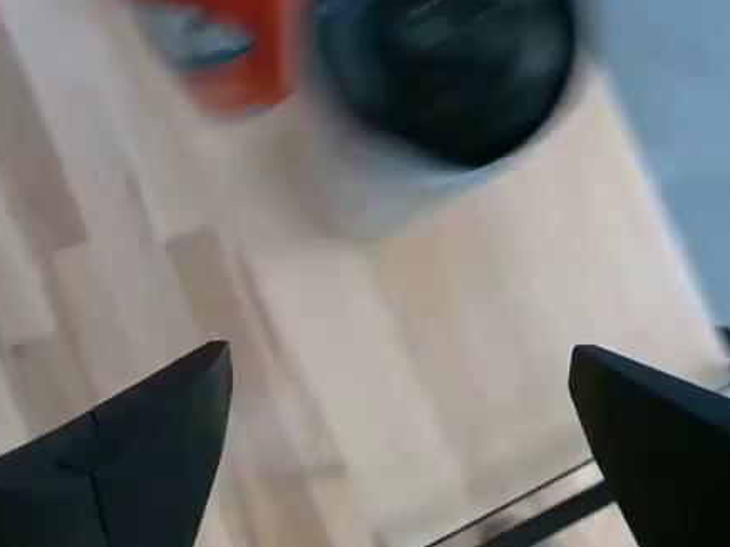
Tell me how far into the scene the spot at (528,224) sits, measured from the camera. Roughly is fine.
10 inches
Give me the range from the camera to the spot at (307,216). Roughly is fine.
10 inches
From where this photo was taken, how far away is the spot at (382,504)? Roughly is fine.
10 inches
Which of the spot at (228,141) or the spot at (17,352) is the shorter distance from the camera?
the spot at (228,141)
